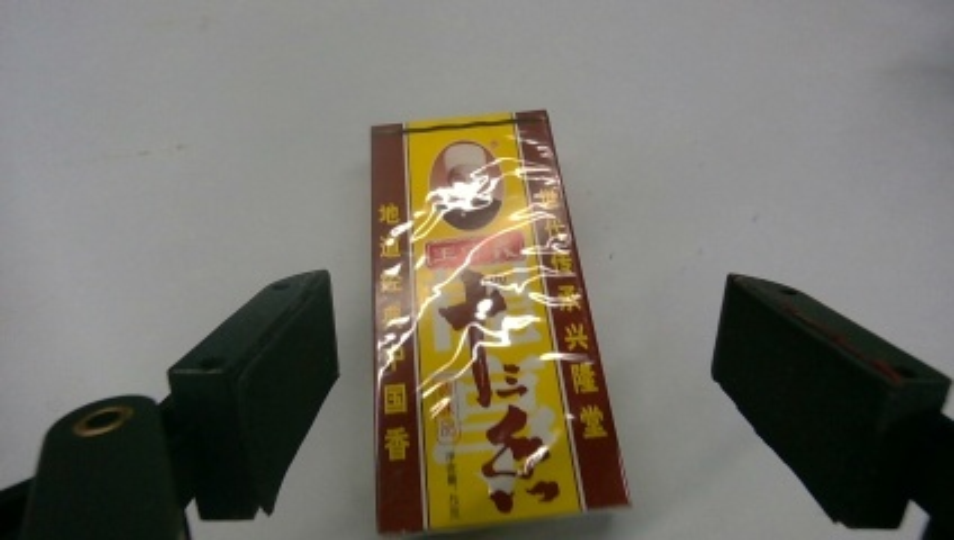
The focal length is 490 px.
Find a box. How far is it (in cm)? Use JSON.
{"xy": [498, 444], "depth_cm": 11.6}
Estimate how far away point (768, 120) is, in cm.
18.7
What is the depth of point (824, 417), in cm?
7.0
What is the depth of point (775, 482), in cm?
13.3
